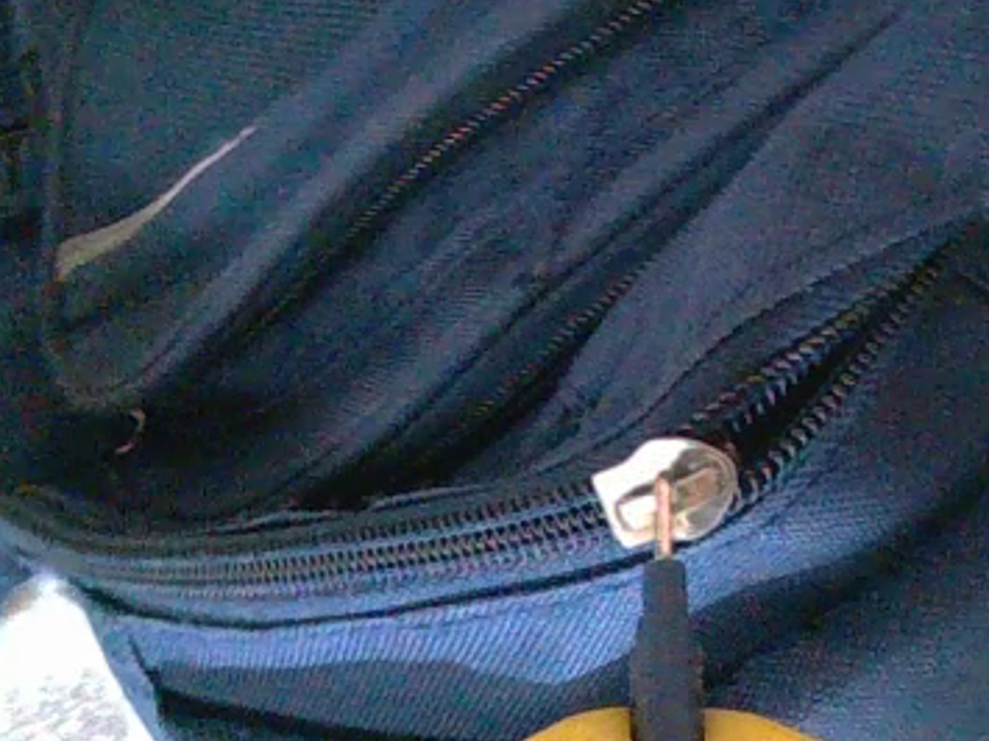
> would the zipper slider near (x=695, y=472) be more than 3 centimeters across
No.
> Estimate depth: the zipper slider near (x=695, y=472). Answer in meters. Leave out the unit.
0.103
